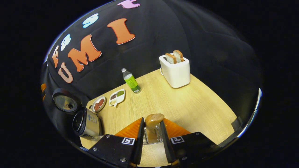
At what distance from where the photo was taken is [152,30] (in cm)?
47.0

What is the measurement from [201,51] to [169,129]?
2.495ft

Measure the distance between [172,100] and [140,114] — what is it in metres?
0.19

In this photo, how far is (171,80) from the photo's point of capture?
38.4 centimetres

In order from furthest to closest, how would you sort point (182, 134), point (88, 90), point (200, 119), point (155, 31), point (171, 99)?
point (88, 90) → point (155, 31) → point (171, 99) → point (200, 119) → point (182, 134)

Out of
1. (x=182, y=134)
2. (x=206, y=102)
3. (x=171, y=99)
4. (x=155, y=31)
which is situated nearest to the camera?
(x=182, y=134)

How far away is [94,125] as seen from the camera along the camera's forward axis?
0.28 meters

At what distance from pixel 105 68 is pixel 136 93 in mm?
409

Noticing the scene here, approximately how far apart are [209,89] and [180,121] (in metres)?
0.25

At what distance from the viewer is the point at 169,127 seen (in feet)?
0.33

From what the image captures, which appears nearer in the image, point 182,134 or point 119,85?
point 182,134

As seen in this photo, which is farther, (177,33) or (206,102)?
(177,33)

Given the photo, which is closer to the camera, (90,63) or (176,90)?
(176,90)

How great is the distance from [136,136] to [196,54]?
2.726 ft

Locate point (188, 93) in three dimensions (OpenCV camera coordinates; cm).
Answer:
(20.1, 4.6, 35.7)

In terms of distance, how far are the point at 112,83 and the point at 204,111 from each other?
788 mm

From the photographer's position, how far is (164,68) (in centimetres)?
43.5

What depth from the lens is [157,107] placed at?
36.2 centimetres

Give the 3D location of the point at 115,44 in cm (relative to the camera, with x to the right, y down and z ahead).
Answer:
(-28.3, -38.8, 48.1)

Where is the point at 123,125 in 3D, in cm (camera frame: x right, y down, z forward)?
(-14.1, 24.0, 33.0)

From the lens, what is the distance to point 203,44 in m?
0.44

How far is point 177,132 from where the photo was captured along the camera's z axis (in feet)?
0.27

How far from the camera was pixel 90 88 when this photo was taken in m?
0.64
